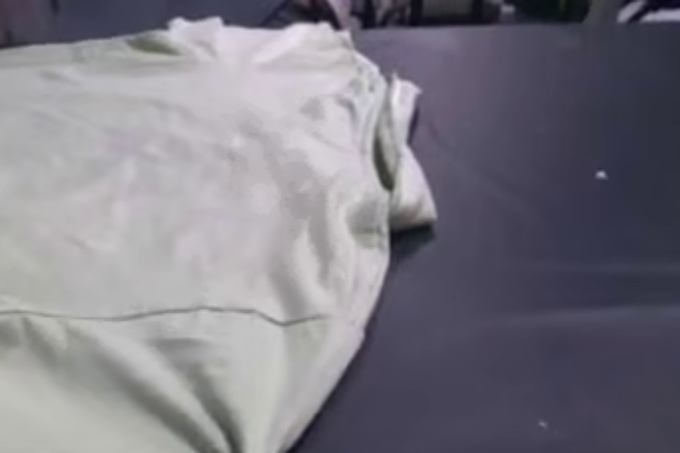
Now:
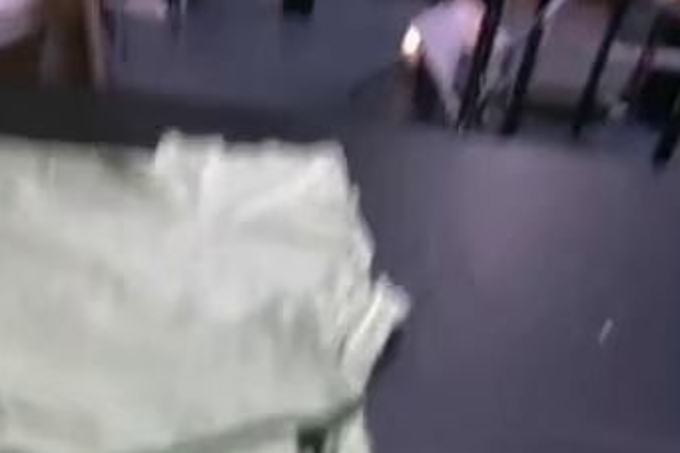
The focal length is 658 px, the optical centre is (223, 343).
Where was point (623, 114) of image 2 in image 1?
[512, 15]
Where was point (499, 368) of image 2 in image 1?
[503, 227]
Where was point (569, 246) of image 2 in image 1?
[531, 107]
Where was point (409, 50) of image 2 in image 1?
out of view
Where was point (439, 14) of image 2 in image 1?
out of view
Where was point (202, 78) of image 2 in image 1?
hidden
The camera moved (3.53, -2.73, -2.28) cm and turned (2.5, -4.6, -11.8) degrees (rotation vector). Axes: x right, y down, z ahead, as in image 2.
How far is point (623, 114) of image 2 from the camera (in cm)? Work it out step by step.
Match in image 1: (512, 15)
Lens distortion: small
With the camera's turn undone = (512, 15) rotated by (-2.5, 4.6, 11.8) degrees = (632, 109)
Disparity in x = 632 - 623 = 9 px, too small to triangulate
Depth ≈ 327.0 cm
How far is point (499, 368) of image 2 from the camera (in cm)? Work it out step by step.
Match in image 1: (503, 227)
Lens distortion: small
With the camera's turn undone = (503, 227) rotated by (-2.5, 4.6, 11.8) degrees = (582, 319)
Disparity in x = 582 - 499 = 83 px
Pixels from centre = 582 - 223 = 359 px
Depth = (focal length * move right - pixels from centre * move ahead) / disparity = (658 * 3.53 - 359 * (-2.28)) / 83 = (2322.74 - (-818.52)) / 83 = 3141.26 / 83 = 37.8 cm
